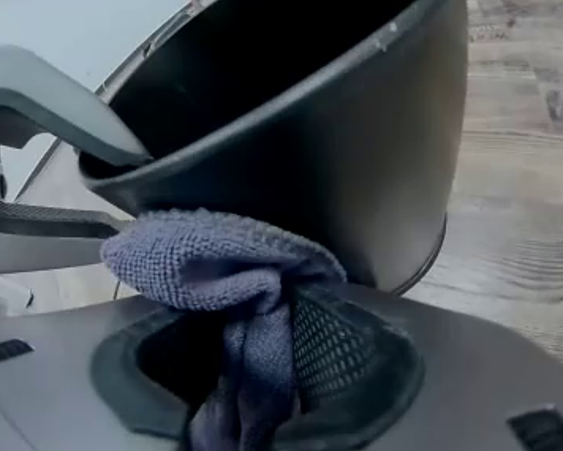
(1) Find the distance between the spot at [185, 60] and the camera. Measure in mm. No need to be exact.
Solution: ~153 mm
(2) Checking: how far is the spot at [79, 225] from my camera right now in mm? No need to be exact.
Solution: ~94 mm
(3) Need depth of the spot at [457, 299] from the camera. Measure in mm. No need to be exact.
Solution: ~200 mm
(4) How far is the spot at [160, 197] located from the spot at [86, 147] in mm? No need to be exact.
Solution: ~63 mm
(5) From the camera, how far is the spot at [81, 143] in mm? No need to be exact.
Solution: ~88 mm
